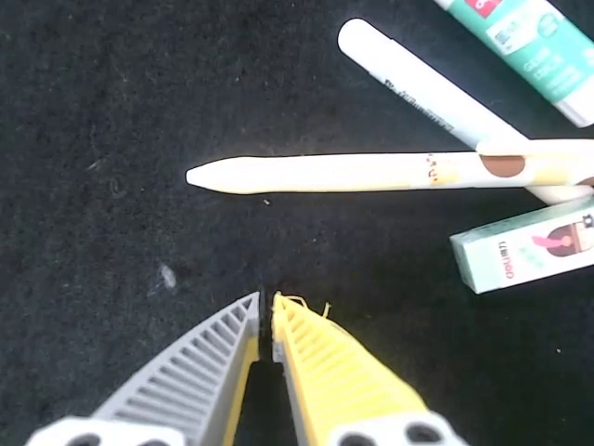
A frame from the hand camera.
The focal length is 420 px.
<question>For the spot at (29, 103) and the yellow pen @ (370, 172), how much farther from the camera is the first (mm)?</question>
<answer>24 mm</answer>
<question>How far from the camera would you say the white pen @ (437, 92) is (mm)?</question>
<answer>142 mm</answer>
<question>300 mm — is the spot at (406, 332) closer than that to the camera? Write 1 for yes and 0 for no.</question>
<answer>1</answer>
